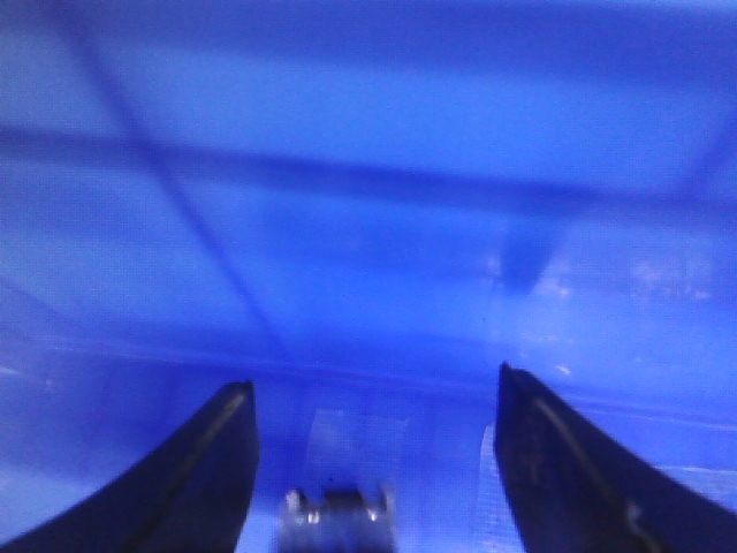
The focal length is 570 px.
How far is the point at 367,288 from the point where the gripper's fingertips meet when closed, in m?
0.03

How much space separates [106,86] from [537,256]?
68mm

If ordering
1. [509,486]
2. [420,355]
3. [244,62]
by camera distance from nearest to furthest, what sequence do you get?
[244,62], [509,486], [420,355]

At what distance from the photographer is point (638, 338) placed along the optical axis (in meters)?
0.12

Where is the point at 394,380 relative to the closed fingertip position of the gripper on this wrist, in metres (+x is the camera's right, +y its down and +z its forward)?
(0.007, 0.006, 0.068)

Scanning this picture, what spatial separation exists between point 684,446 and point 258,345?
0.14 meters

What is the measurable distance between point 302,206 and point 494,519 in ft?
0.43

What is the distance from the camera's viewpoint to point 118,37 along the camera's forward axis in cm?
6.2

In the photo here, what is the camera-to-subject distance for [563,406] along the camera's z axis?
0.10 metres

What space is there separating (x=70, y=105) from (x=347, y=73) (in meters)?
0.04

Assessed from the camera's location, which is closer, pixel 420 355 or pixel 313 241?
pixel 313 241

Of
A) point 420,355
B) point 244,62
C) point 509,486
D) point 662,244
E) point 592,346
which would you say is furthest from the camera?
point 420,355

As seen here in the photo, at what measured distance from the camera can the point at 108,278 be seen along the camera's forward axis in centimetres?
13.3

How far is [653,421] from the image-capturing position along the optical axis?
180mm

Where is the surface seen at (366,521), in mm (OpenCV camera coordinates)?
(1, 78, 173)

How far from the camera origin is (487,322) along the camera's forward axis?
125 mm

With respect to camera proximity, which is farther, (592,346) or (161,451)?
(592,346)

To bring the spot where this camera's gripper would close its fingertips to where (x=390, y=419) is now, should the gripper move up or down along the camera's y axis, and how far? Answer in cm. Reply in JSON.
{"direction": "down", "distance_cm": 1.9}

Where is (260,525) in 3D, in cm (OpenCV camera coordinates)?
(-3.2, 8.0, 17.4)

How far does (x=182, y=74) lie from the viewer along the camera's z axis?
0.07 meters

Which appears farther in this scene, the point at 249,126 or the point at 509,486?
the point at 509,486

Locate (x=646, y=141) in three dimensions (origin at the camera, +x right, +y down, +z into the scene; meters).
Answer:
(0.032, -0.014, 0.065)

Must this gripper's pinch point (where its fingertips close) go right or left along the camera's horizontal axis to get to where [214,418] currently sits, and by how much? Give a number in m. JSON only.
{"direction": "left", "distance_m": 0.028}

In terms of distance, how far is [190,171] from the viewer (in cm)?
8.5

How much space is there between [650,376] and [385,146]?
0.11 meters

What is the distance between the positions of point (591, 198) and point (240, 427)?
70 millimetres

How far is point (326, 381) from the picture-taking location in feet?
0.62
